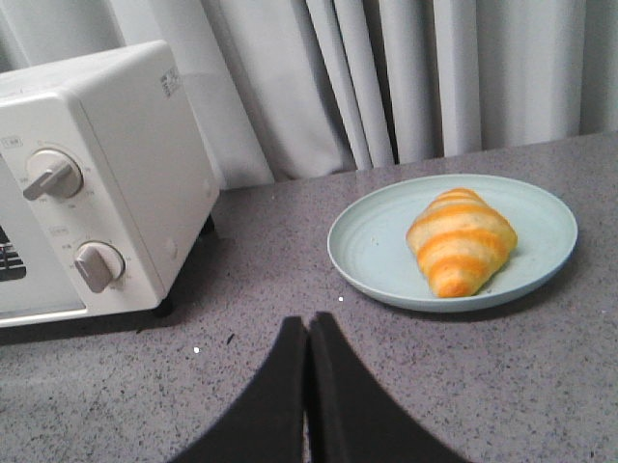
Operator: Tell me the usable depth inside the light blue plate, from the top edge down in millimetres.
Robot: 25 millimeters.
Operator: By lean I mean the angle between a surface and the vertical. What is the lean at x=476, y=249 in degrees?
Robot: 49 degrees.
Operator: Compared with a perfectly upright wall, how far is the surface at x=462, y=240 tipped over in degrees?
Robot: 66 degrees.
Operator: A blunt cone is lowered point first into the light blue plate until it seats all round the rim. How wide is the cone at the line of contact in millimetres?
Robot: 197 millimeters.
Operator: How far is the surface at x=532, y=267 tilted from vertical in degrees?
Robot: 83 degrees.
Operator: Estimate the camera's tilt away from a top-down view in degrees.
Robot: 61 degrees.
